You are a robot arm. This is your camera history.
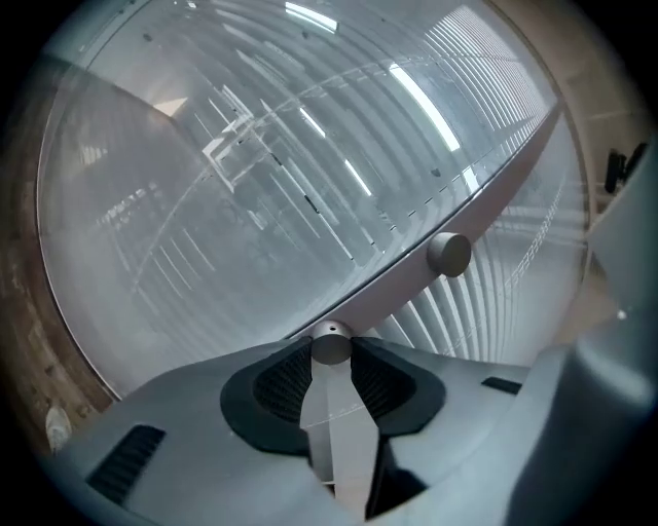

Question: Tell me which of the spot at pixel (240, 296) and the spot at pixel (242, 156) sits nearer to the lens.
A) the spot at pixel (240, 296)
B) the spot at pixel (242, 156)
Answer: B) the spot at pixel (242, 156)

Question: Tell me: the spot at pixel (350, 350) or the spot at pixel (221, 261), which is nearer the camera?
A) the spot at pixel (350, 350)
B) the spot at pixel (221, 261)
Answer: A) the spot at pixel (350, 350)

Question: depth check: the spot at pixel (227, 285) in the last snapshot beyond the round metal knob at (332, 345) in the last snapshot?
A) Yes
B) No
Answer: A) Yes

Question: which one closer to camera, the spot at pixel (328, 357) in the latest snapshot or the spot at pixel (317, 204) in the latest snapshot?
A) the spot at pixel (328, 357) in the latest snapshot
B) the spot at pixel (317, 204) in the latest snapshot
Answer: A) the spot at pixel (328, 357) in the latest snapshot

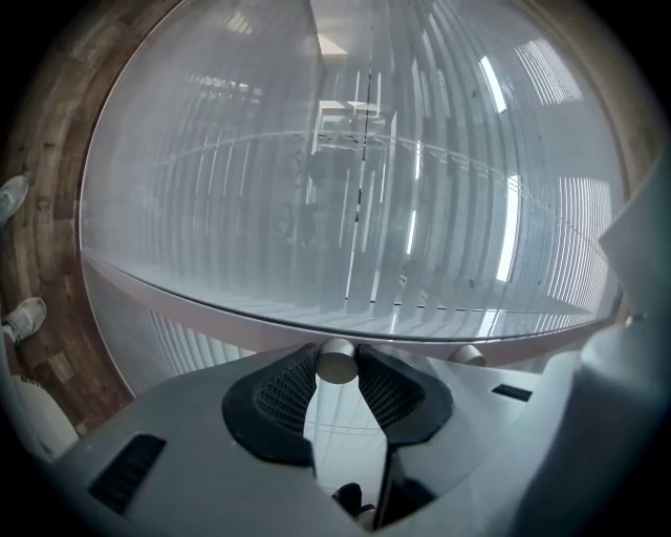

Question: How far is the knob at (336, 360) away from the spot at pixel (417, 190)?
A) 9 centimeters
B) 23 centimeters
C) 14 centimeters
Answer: C) 14 centimeters

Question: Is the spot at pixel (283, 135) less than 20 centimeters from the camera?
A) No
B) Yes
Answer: B) Yes

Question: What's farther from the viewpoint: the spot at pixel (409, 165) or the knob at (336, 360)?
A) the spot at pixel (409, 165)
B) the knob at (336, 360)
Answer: A) the spot at pixel (409, 165)

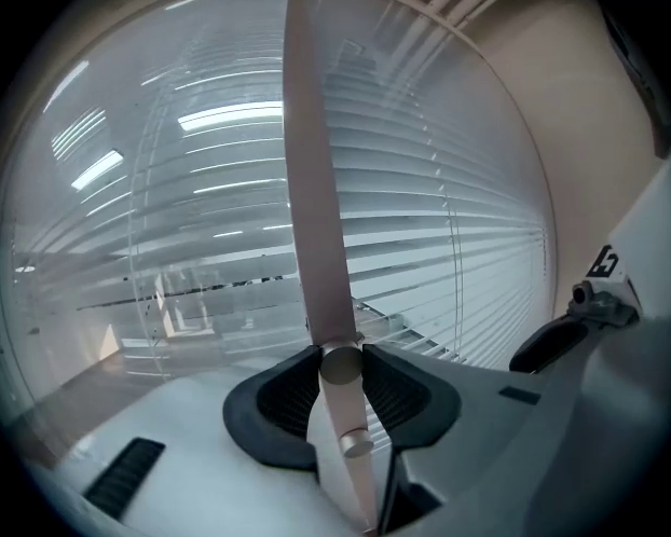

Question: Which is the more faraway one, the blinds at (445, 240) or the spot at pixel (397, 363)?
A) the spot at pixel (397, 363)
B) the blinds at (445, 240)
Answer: B) the blinds at (445, 240)

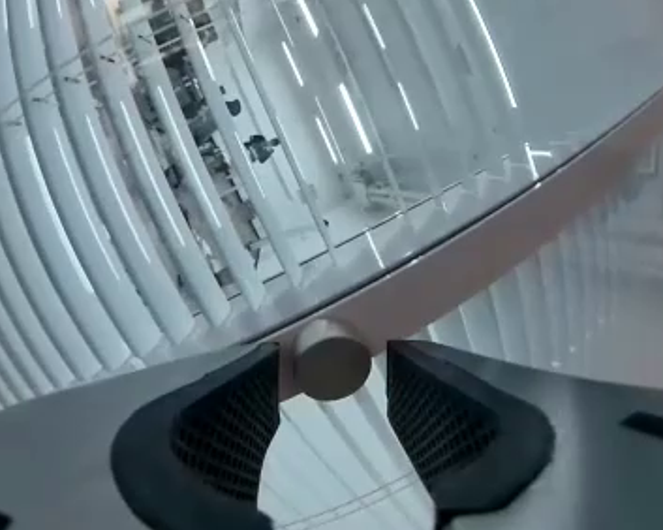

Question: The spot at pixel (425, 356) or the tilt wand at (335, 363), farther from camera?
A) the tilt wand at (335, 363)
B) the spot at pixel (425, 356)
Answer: A) the tilt wand at (335, 363)

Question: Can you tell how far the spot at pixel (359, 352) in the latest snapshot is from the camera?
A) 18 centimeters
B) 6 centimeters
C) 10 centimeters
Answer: C) 10 centimeters

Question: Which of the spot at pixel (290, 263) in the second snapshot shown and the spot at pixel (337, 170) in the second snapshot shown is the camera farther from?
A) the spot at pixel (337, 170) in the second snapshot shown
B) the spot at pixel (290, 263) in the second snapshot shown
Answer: B) the spot at pixel (290, 263) in the second snapshot shown

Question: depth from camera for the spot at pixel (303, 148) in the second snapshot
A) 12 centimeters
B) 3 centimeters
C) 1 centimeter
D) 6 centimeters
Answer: A) 12 centimeters

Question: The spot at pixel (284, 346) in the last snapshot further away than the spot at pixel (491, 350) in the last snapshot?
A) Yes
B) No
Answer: B) No

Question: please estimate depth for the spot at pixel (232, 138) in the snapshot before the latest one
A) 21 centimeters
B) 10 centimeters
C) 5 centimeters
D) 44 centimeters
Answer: B) 10 centimeters

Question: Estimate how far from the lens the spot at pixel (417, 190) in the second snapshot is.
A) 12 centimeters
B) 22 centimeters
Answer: A) 12 centimeters

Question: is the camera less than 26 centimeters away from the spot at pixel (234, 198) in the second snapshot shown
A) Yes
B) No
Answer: A) Yes

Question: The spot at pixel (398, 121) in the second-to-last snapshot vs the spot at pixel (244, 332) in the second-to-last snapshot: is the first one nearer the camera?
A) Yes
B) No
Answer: B) No

